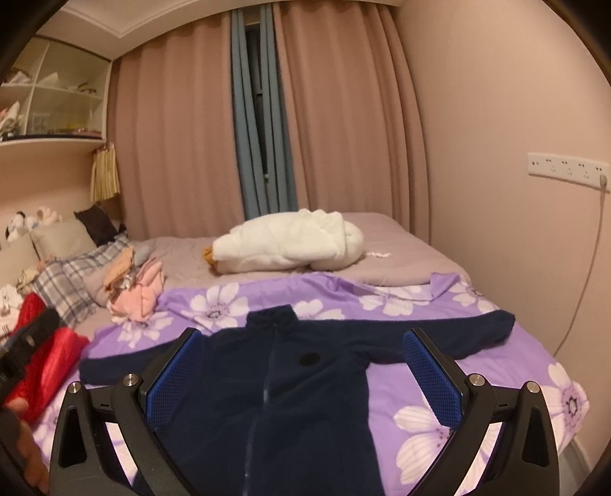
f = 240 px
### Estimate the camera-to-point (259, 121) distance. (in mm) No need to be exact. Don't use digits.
one thousand three hundred fifteen millimetres

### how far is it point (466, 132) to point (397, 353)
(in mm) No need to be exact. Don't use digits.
one thousand two hundred three millimetres

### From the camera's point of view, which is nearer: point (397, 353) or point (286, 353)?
point (397, 353)

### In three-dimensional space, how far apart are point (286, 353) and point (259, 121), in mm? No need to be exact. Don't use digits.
one thousand three hundred eighty-five millimetres

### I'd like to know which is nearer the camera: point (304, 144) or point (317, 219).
point (317, 219)

